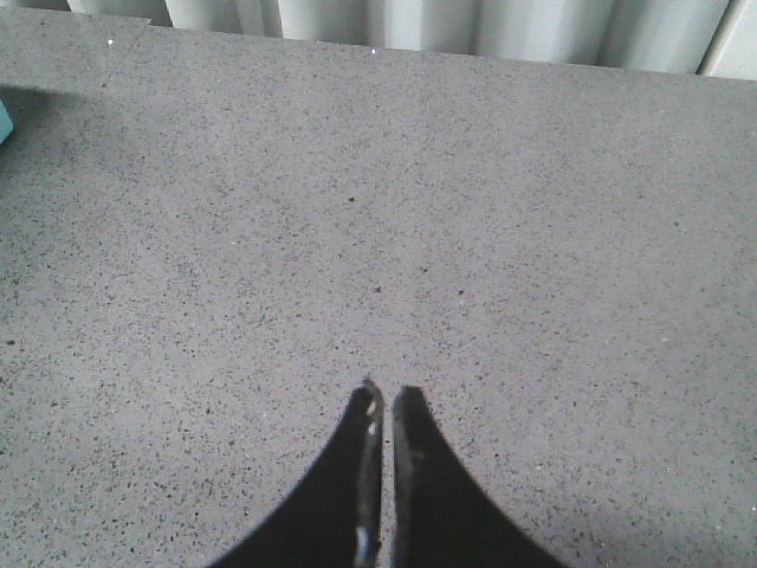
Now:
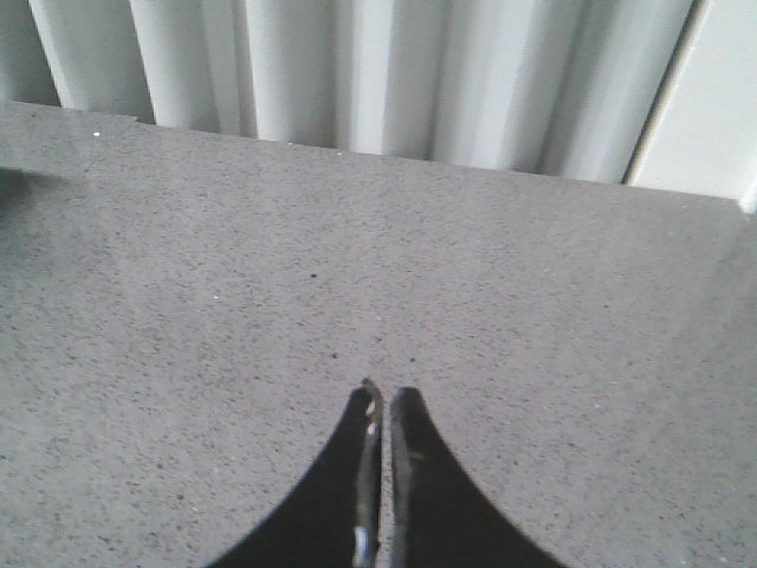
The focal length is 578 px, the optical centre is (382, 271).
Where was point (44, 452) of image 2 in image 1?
[94, 398]
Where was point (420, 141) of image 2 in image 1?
[464, 31]
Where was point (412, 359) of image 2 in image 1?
[461, 291]
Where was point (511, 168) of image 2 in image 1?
[568, 60]
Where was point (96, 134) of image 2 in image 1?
[110, 42]
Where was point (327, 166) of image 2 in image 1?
[360, 67]
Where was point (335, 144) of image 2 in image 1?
[368, 41]
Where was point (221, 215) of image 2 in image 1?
[250, 133]
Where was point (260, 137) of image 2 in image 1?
[285, 36]
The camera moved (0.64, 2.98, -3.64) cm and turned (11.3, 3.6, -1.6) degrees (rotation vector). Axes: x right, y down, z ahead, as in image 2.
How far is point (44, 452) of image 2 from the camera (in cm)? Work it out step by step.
Match in image 1: (94, 398)
Lens distortion: small
Without the rotation = (94, 398) rotated by (-11.3, -3.6, 1.6) degrees = (20, 522)
Shift in y = 522 - 452 = 70 px
Pixels from centre = 522 - 271 = 251 px
Depth = (focal length * move down - pixels from centre * move ahead) / shift = (578 * 2.98 - 251 * (-3.64)) / 70 = (1722.44 - (-913.64)) / 70 = 2636.08 / 70 = 37.7 cm
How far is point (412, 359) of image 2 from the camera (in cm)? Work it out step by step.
Match in image 1: (461, 291)
Lens distortion: small
Without the rotation = (461, 291) rotated by (-11.3, -3.6, 1.6) degrees = (424, 409)
Shift in y = 409 - 359 = 50 px
Pixels from centre = 409 - 271 = 138 px
Depth = (focal length * move down - pixels from centre * move ahead) / shift = (578 * 2.98 - 138 * (-3.64)) / 50 = (1722.44 - (-502.32)) / 50 = 2224.76 / 50 = 44.5 cm
